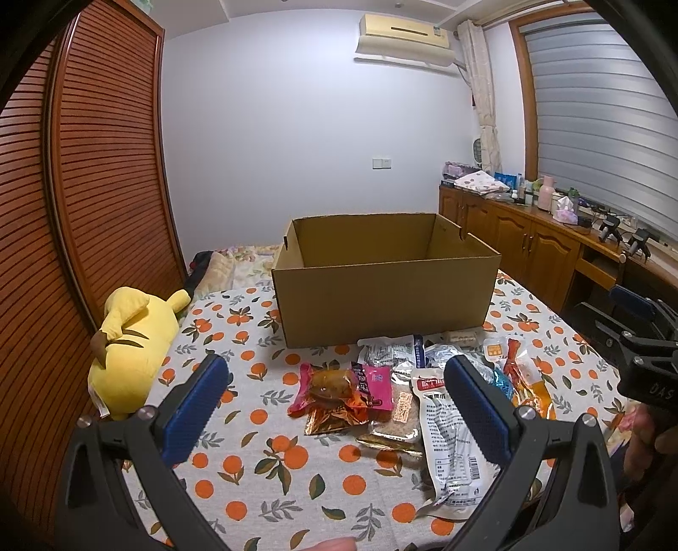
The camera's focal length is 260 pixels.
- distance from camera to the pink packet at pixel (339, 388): 0.246 m.
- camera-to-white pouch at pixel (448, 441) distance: 0.190 m.
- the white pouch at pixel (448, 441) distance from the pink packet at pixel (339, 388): 0.122 m.
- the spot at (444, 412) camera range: 0.217 m.
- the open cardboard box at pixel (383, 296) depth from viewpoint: 0.315 m.
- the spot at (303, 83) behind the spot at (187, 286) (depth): 0.712 m.
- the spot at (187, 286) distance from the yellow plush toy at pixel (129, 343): 0.531 m.
